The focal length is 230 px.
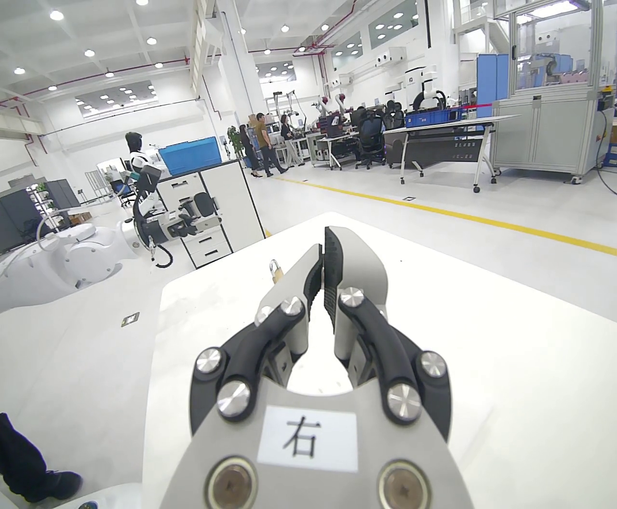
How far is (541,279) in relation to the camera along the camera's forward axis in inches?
49.09

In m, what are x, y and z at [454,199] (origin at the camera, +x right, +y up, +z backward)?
(1.544, 0.475, -2.446)

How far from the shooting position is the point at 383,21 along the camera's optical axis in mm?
5676

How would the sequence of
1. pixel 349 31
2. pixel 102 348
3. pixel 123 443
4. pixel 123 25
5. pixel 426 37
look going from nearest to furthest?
pixel 123 443
pixel 102 348
pixel 123 25
pixel 426 37
pixel 349 31

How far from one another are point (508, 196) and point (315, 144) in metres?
4.560

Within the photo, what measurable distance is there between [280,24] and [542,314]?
7.543 meters

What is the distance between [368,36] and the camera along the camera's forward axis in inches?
233.72

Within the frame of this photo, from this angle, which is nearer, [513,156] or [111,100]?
[513,156]

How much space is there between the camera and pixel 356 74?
6502mm

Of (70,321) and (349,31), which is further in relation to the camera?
(349,31)

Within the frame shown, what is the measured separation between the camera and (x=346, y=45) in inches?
247.60

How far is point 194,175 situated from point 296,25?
611.4 centimetres

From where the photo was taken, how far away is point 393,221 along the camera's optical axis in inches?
93.77

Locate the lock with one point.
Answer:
(275, 271)

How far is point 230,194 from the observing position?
217.7 centimetres

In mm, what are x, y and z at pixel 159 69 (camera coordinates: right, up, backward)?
(-4000, 4557, -5610)

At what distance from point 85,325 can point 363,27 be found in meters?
8.511

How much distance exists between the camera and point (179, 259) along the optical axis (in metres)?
2.806
